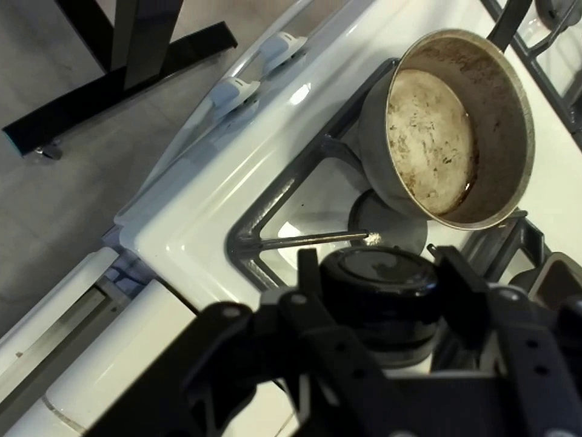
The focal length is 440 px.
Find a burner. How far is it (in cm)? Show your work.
Position in the image: (399, 231)
Edges: (349, 215), (426, 226)
Apparent size = √((426 - 349)² + (226 - 215)²) = 78 px
Physical size ≈ 7.6 cm
Distance = focal length · physical size / apparent size = 440 · 7.6 / 78 = 42.9 cm
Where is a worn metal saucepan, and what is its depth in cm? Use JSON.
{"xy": [447, 135], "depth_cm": 42.1}
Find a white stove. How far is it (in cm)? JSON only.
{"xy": [231, 152], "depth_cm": 35.7}
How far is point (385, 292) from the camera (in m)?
0.141
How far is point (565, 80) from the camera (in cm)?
55.9
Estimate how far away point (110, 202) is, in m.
1.166
